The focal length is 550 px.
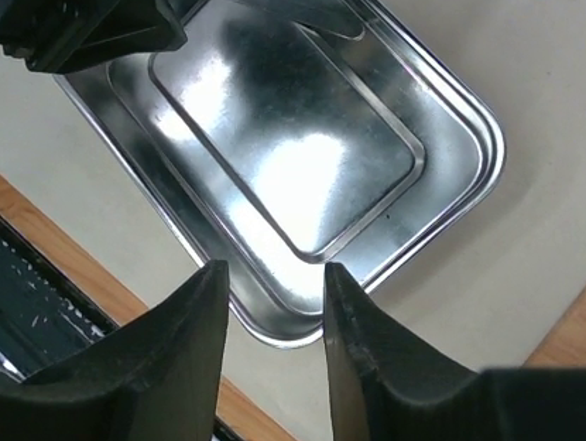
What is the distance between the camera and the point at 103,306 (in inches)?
14.25

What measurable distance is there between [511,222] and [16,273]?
1.069 ft

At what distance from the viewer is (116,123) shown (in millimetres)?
346

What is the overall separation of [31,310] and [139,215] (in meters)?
0.109

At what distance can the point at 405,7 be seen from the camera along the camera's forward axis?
30.1 centimetres

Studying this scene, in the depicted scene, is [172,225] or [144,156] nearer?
[172,225]

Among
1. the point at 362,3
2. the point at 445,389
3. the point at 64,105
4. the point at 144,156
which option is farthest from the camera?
the point at 64,105

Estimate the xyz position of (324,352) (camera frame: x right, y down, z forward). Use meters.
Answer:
(0.018, 0.075, 0.313)

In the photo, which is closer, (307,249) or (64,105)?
(307,249)

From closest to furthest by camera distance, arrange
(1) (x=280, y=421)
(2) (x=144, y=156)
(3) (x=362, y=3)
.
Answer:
(3) (x=362, y=3) → (1) (x=280, y=421) → (2) (x=144, y=156)

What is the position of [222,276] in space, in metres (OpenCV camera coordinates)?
(-0.017, 0.014, 0.135)

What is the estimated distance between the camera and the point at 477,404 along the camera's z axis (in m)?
0.036

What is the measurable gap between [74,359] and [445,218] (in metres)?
0.234

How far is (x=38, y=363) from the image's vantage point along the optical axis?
1.238 feet

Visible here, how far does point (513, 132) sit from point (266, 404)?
20.6 cm

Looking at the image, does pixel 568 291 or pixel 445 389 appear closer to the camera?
pixel 445 389

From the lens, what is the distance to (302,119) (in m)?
0.319

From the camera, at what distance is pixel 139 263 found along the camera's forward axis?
352mm

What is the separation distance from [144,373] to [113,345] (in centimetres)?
1.6

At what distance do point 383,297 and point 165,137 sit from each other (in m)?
0.166

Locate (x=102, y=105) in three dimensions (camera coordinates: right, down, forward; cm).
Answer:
(-11.7, -7.1, 33.5)

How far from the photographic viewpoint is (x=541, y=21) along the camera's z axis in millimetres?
280

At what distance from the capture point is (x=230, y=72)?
33.3cm
